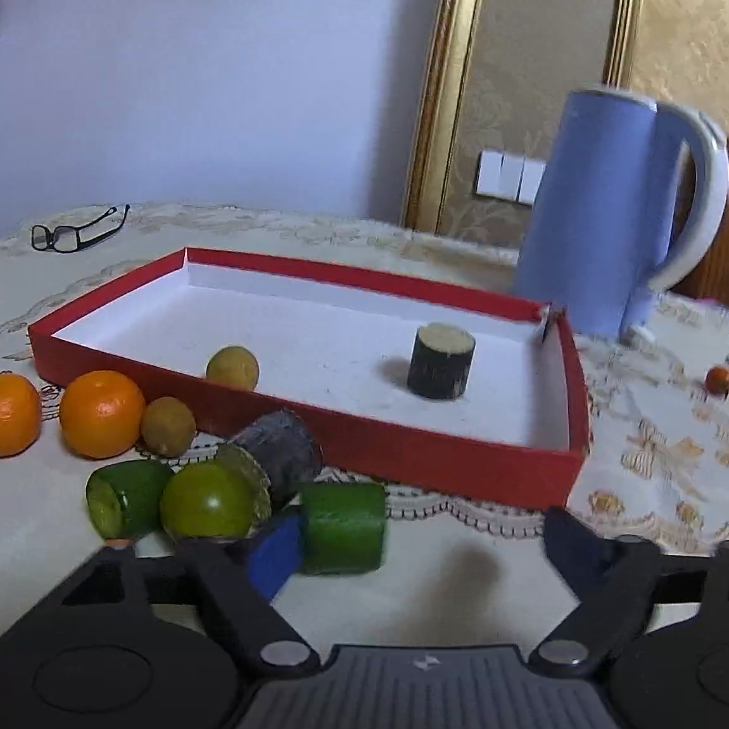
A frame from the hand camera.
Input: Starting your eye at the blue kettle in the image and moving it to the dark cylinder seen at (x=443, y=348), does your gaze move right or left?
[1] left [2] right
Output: [1]
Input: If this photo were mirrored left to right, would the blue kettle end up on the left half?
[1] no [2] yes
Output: [2]
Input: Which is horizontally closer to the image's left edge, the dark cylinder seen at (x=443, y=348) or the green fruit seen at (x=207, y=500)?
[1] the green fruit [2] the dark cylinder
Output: [1]
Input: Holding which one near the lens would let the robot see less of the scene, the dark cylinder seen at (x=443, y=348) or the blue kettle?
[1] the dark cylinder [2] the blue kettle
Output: [2]
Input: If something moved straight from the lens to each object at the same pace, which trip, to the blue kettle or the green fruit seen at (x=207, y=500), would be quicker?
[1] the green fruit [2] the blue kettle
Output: [1]
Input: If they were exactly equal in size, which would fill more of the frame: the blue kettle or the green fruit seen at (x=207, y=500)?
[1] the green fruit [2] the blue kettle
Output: [1]
